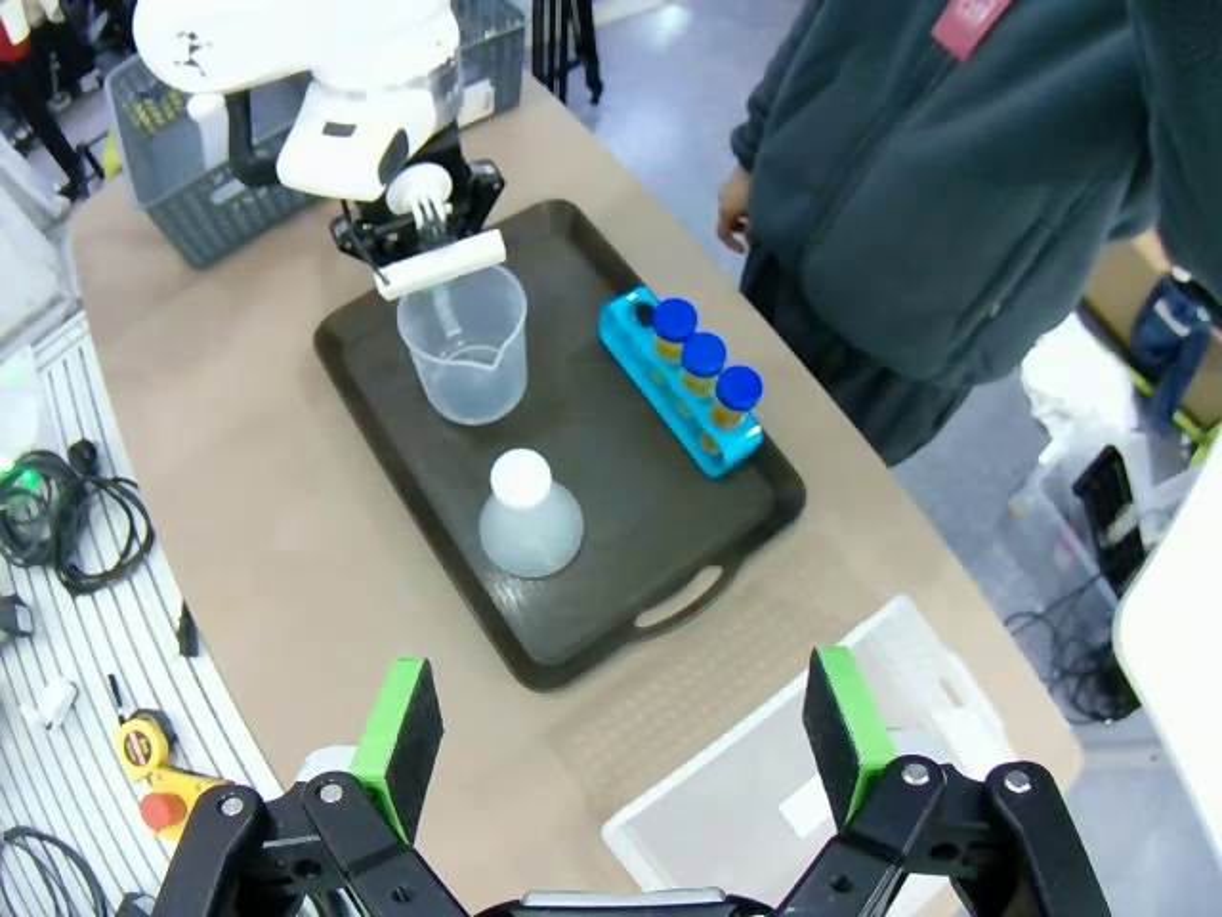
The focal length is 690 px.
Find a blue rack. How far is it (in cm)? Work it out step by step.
Location: (650, 363)
Endpoints: (615, 301), (742, 461)
Apparent size = √((742 - 615)² + (461 - 301)²) = 204 px
Actual size ≈ 17.2 cm
Depth = focal length · actual size / apparent size = 690 · 17.2 / 204 = 58.2 cm
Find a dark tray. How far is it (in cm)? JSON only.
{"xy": [571, 629], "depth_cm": 54.4}
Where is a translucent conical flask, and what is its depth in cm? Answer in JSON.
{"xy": [531, 514], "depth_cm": 46.2}
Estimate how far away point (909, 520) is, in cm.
59.7
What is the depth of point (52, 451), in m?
0.663
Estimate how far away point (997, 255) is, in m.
0.476
